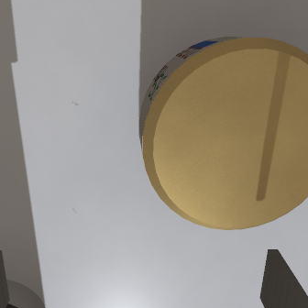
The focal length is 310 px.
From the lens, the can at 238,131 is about 12.3 cm away.
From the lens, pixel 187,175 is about 12.8 cm away.
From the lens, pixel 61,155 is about 15.6 cm away.
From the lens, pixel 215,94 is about 11.7 cm away.
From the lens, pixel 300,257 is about 19.6 cm away.
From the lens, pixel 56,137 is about 15.2 cm away.
